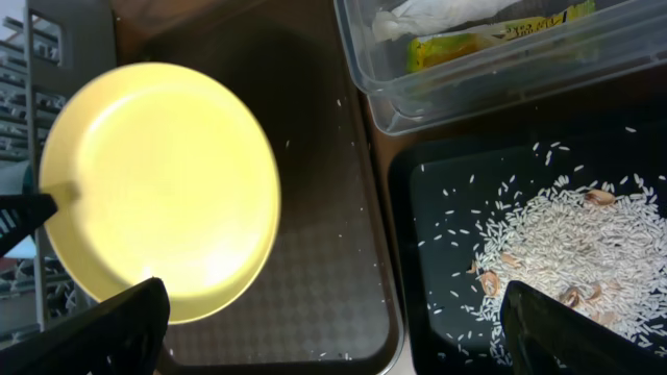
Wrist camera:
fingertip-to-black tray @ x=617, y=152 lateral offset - 20.3 centimetres to the right
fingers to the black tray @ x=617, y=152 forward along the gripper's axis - 15.6 centimetres
